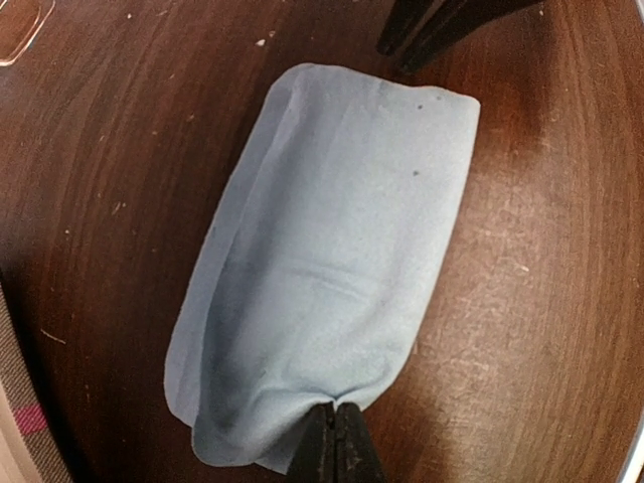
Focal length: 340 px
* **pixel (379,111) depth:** 4 inches.
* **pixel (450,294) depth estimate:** 4 inches.
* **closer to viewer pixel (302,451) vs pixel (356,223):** Pixel (302,451).
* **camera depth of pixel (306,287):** 4 inches.
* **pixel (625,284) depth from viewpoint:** 4 inches.
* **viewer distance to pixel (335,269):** 4 inches.
